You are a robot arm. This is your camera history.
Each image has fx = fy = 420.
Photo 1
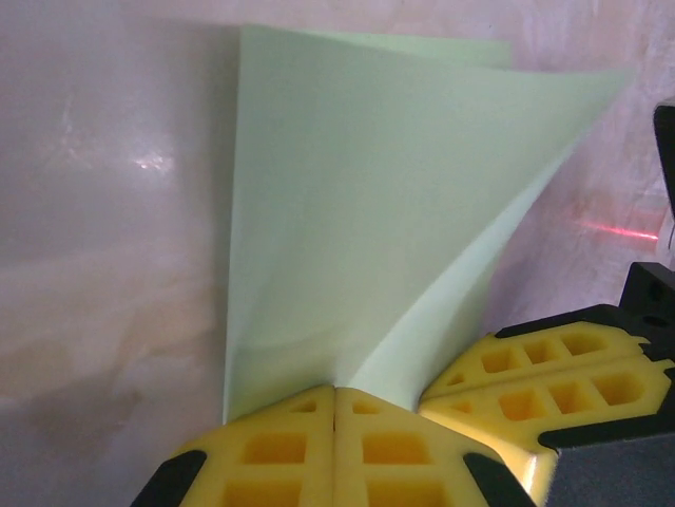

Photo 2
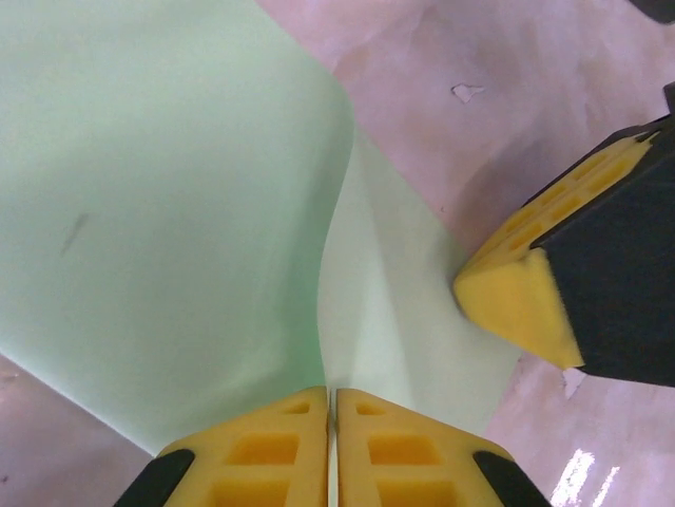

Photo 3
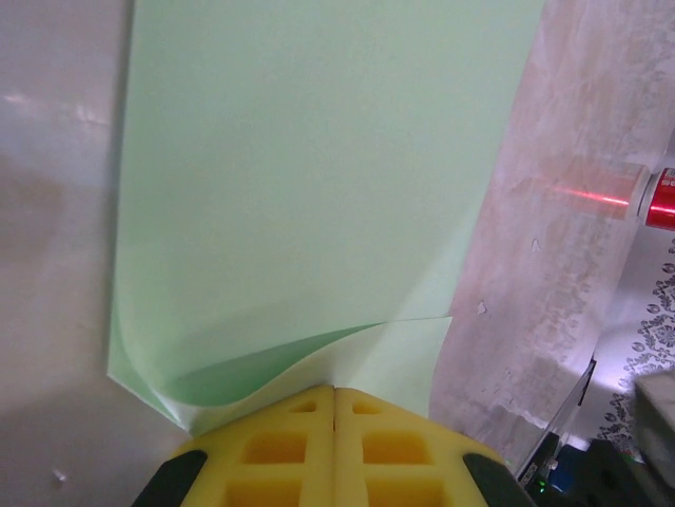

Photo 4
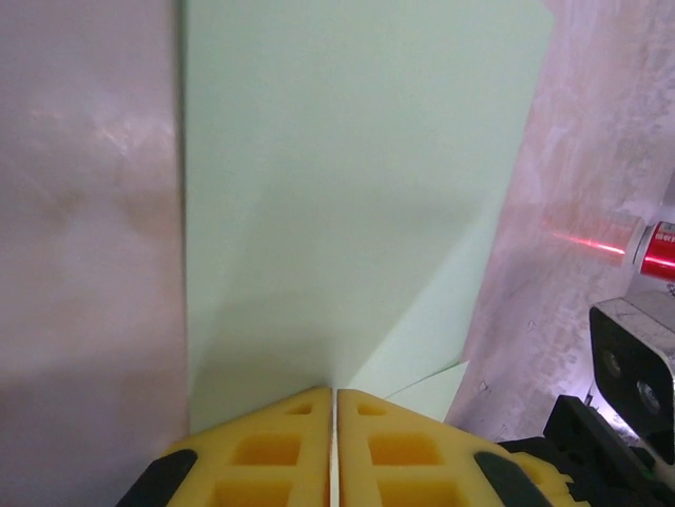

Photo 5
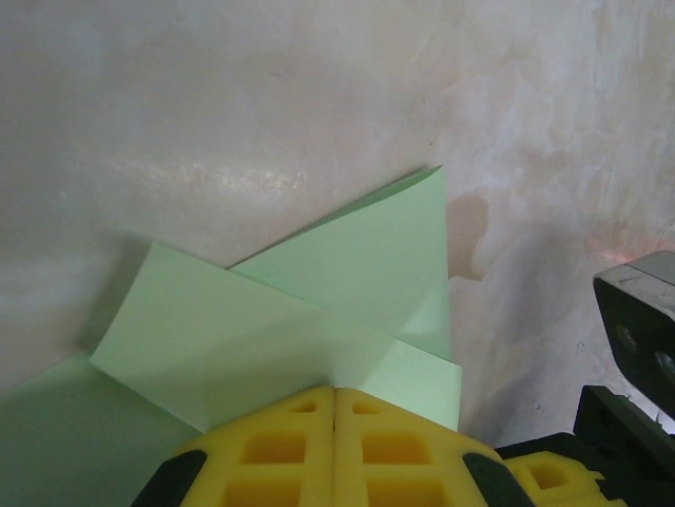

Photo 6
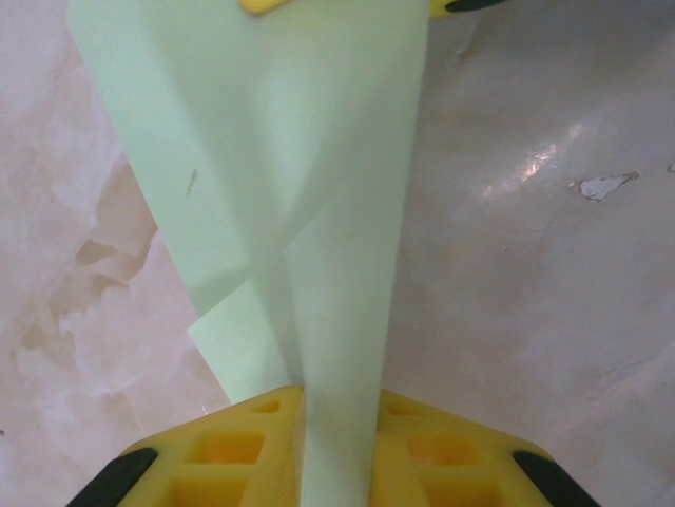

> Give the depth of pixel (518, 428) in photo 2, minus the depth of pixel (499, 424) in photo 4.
-0.090 m.
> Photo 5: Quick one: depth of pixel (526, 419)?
0.193 m.
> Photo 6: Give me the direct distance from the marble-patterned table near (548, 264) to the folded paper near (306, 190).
0.063 m.
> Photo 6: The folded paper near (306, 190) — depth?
0.111 m.
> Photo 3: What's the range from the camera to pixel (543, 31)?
0.124 m.
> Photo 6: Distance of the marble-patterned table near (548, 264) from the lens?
0.099 m.
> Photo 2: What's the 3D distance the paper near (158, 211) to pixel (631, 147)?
0.117 m.
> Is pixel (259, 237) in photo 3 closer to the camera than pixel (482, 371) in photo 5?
Yes.
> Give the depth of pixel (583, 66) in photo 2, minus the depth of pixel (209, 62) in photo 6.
0.065 m.
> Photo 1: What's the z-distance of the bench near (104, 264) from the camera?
0.055 m.
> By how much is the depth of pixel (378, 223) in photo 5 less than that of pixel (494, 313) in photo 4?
0.074 m.
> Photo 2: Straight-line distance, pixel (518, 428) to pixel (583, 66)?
0.157 m.
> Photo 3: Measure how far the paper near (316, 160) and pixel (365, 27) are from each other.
0.024 m.
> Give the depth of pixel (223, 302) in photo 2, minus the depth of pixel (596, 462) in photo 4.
-0.060 m.
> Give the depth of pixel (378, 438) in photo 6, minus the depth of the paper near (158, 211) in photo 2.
-0.026 m.
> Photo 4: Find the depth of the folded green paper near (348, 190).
0.078 m.
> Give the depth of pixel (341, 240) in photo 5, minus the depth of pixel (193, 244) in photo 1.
0.021 m.
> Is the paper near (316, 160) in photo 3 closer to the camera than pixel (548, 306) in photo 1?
Yes.
